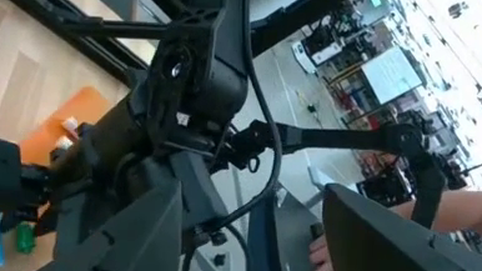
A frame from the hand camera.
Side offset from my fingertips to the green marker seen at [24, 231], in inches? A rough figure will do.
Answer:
8 to the left
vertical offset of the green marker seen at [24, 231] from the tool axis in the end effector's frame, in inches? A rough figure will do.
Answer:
7 down
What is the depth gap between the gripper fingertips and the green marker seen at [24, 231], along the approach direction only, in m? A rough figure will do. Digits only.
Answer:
0.26
